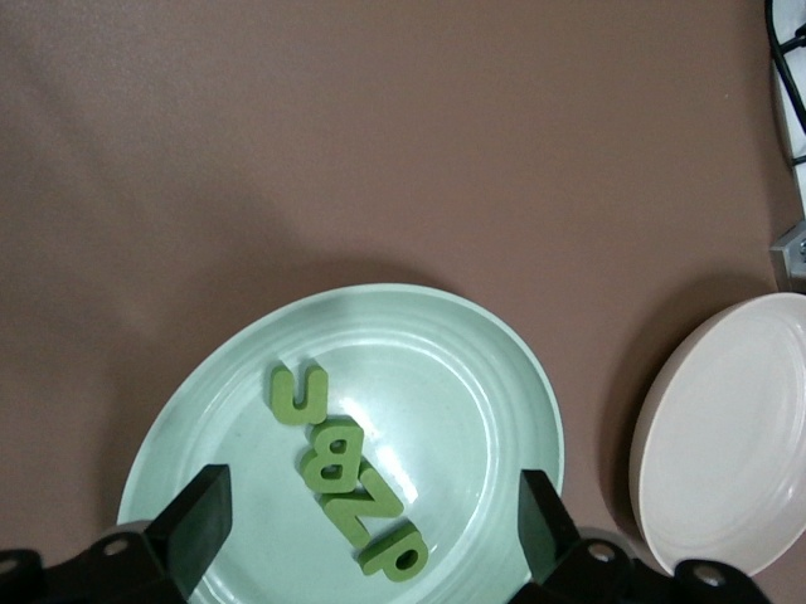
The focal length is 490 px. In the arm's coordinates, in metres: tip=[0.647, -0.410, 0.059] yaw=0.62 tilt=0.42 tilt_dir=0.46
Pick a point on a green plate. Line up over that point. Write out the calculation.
Green plate: pixel (448, 395)
Going straight down, the gripper lands at: (334, 435)
Error right in the picture ≈ 0.059 m
Error up in the picture ≈ 0.007 m
Picture right, in the arm's axes = (cos(yaw), sin(yaw)) = (cos(0.62), sin(0.62)) = (0.814, 0.581)
Picture up, in the arm's axes = (-sin(yaw), cos(yaw)) = (-0.581, 0.814)
Move = error right × picture right + error up × picture up = 0.059 × (0.814, 0.581) + 0.007 × (-0.581, 0.814) = (0.044, 0.040) m
Target = tip + move = (0.647, -0.410) + (0.044, 0.040) = (0.691, -0.370) m
Distance to move = √(0.044² + 0.040²) = 0.059 m
Already lined up (within 0.02 m)? 0.059 ≥ 0.02, so no
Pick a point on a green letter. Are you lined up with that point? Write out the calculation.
Green letter: pixel (311, 412)
Going straight down, the gripper lands at: (334, 435)
Error right in the picture ≈ -0.010 m
Error up in the picture ≈ 0.012 m
Picture right, in the arm's axes = (cos(yaw), sin(yaw)) = (cos(0.62), sin(0.62)) = (0.814, 0.581)
Picture up, in the arm's axes = (-sin(yaw), cos(yaw)) = (-0.581, 0.814)
Move = error right × picture right + error up × picture up = -0.010 × (0.814, 0.581) + 0.012 × (-0.581, 0.814) = (-0.015, 0.004) m
Target = tip + move = (0.647, -0.410) + (-0.015, 0.004) = (0.632, -0.406) m
Distance to move = √((-0.015)² + 0.004²) = 0.016 m
Lined up (within 0.02 m)? 0.016 < 0.02, so yes
